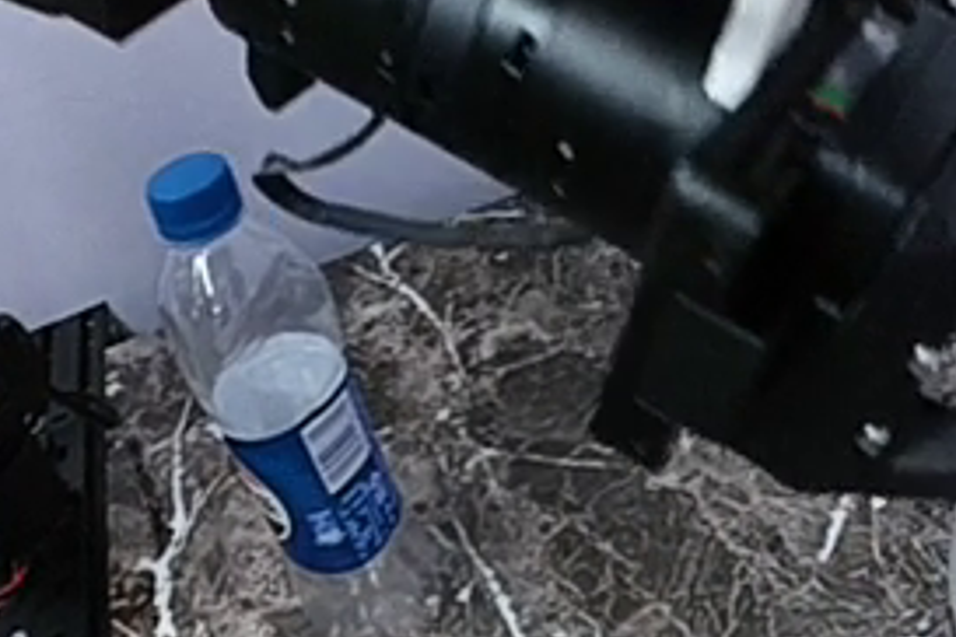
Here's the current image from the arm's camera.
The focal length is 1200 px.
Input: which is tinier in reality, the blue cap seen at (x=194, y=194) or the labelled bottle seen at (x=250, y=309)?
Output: The blue cap
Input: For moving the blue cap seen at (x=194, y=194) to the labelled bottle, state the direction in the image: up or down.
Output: Down
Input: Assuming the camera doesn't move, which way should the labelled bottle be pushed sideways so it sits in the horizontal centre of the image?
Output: Right
